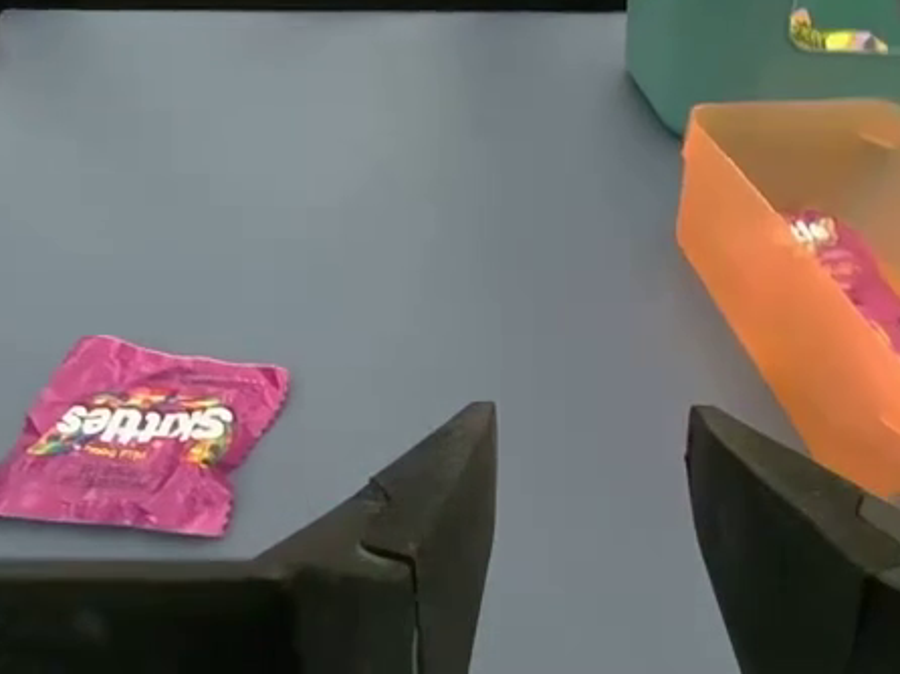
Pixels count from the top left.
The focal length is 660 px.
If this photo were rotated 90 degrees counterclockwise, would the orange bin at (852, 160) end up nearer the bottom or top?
top
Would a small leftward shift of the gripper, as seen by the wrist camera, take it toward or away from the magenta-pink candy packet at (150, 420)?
toward
